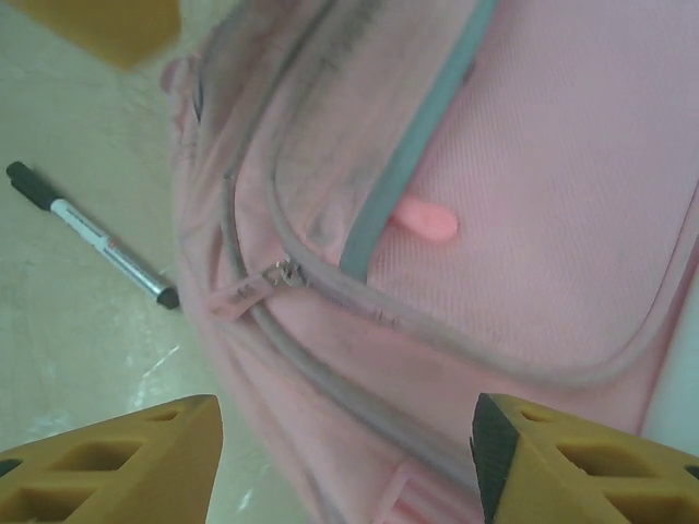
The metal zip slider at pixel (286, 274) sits 6.1 in from the camera.
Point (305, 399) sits 6.5 in from the camera.
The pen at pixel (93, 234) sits 9.8 in from the camera.
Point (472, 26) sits 6.6 in from the camera.
